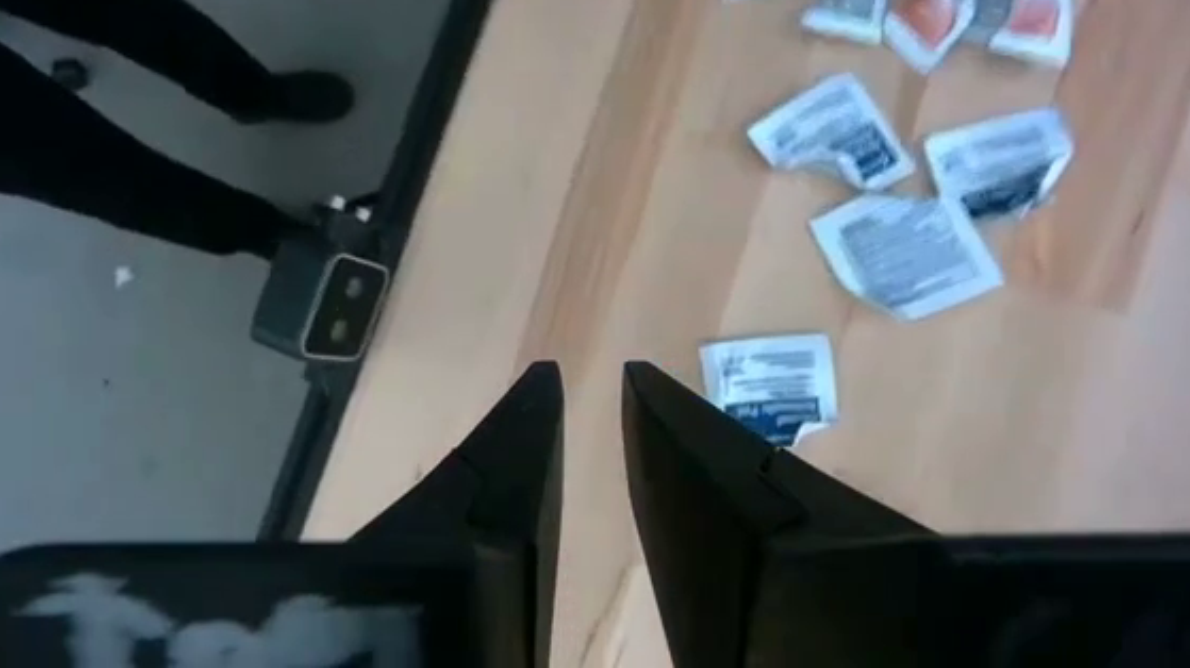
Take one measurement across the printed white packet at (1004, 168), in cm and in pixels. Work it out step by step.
Real size ≈ 3.8 cm
Edges: (992, 119), (1016, 216)
Size in pixels = √((1016 − 992)² + (216 − 119)²) = 100 px
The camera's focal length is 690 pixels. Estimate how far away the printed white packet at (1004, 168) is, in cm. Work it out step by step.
Depth = focal length × real size ÷ size in pixels = 690 × 3.8 ÷ 100 = 26.2 cm
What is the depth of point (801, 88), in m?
0.28
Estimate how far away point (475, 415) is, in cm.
29.6
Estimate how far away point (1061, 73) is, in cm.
26.0
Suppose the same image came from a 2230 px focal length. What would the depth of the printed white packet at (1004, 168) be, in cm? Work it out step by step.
Depth = focal length × real size ÷ size in pixels = 2230 × 3.8 ÷ 100 = 84.7 cm
